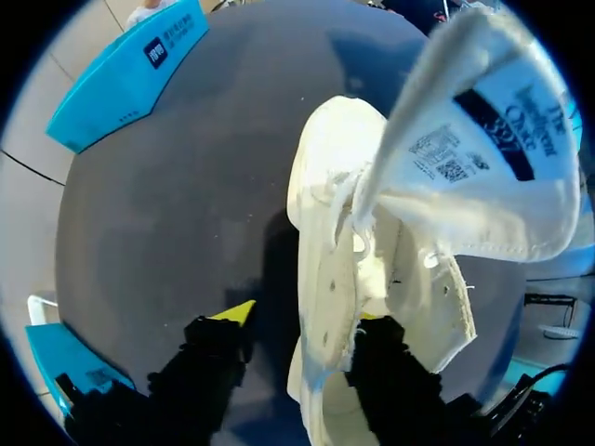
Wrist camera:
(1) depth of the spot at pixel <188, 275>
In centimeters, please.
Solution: 17 centimeters
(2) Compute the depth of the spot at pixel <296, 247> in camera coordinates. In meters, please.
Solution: 0.17 meters
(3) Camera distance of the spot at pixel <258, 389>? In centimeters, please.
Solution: 14 centimeters
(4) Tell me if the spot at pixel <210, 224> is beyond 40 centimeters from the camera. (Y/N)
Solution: N
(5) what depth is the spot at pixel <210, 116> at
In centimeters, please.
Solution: 20 centimeters
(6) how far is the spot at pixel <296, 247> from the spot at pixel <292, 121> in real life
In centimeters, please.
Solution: 14 centimeters
